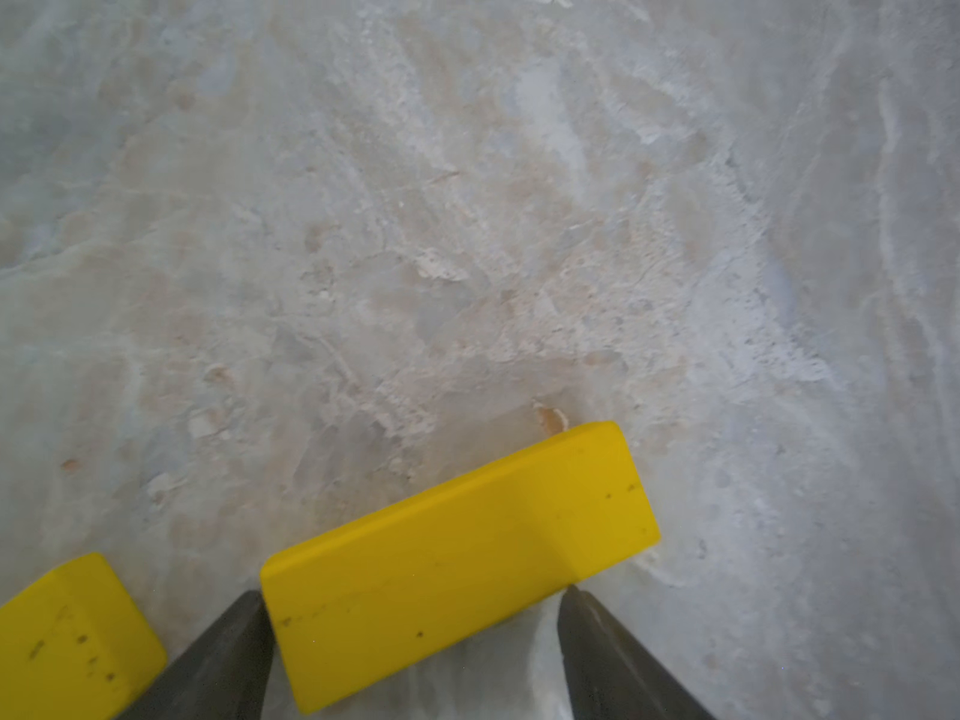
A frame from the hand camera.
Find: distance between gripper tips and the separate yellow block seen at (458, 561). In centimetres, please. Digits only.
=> 1.7
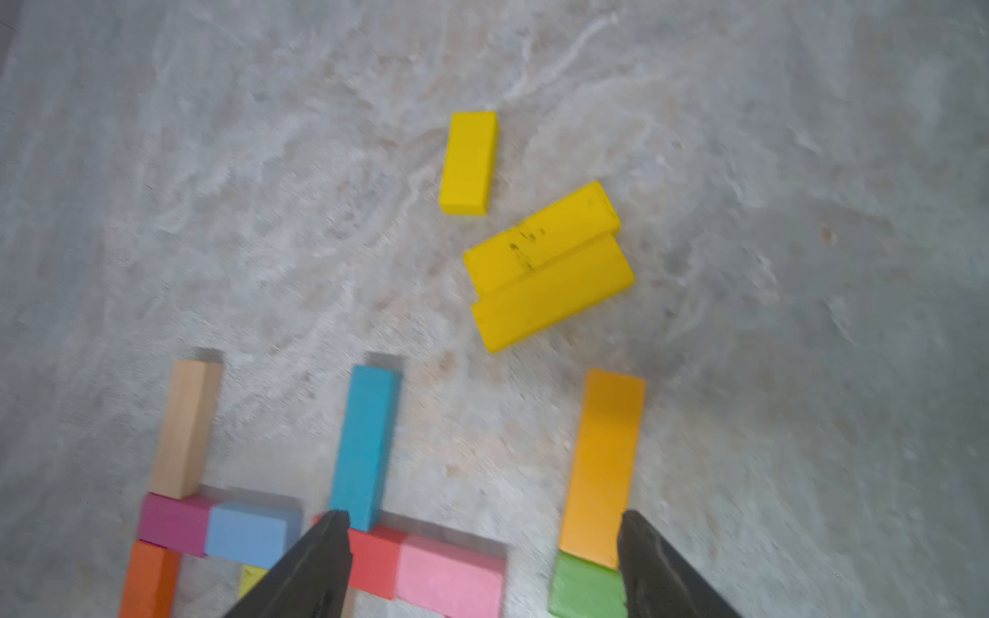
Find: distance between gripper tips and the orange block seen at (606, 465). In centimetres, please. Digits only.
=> 11.0
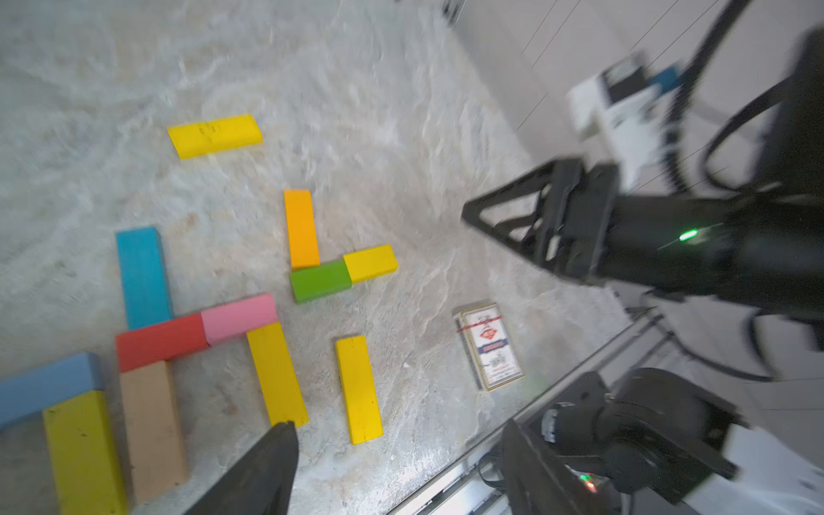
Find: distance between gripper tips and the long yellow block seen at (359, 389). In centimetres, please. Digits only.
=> 20.5
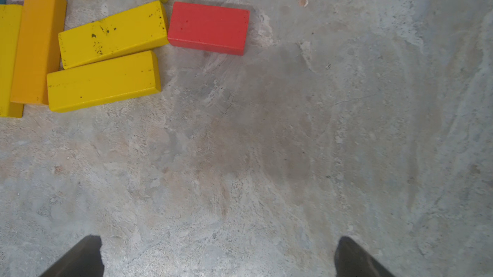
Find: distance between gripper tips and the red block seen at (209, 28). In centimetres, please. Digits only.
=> 14.2
